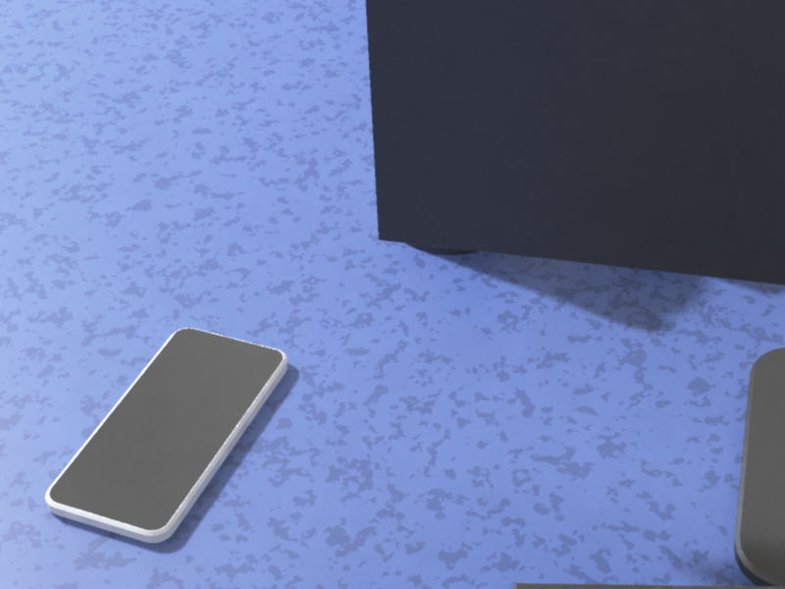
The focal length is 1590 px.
greater camera distance (the phone at pixel (167, 435), the spot at pixel (736, 228))	the phone at pixel (167, 435)
d(the phone at pixel (167, 435), the spot at pixel (534, 270))	24.1 cm
measured depth of the spot at pixel (534, 270)	92.3 cm
depth to the spot at pixel (259, 202)	98.6 cm
the spot at pixel (139, 208) distance from viewpoint	98.6 cm
est. distance the spot at pixel (155, 473) to the spot at pixel (498, 150)	24.2 cm
Euclidean the spot at pixel (355, 102)–the spot at pixel (259, 202)	12.6 cm
